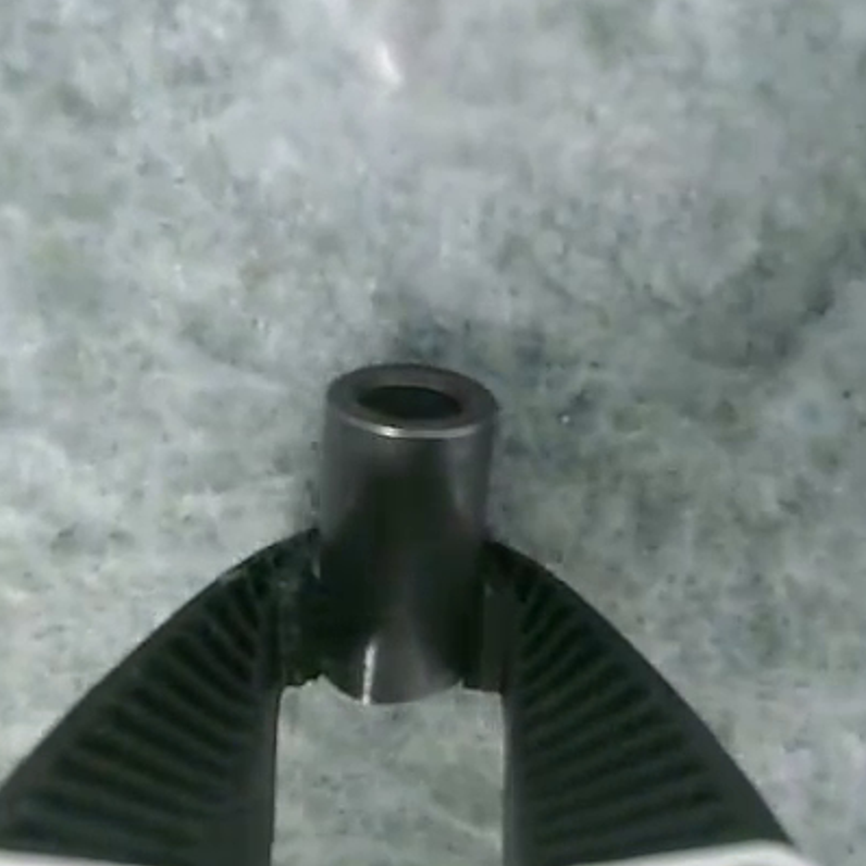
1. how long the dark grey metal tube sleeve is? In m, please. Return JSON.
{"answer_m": 0.038}
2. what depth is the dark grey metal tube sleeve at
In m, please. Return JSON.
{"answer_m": 0.099}
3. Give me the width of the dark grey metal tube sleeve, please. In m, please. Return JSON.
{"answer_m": 0.018}
